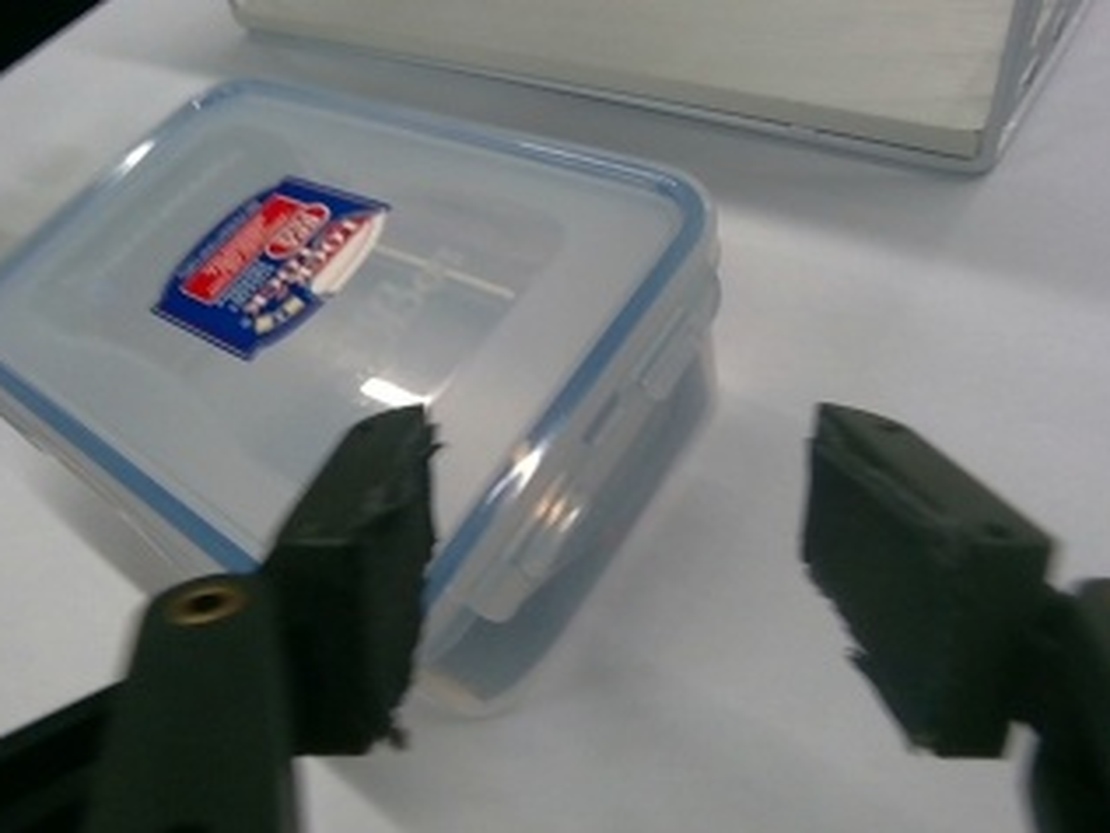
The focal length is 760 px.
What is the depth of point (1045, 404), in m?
0.20
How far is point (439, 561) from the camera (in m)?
0.14
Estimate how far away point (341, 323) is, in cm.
17.2
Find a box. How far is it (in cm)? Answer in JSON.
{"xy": [355, 330], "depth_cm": 17.0}
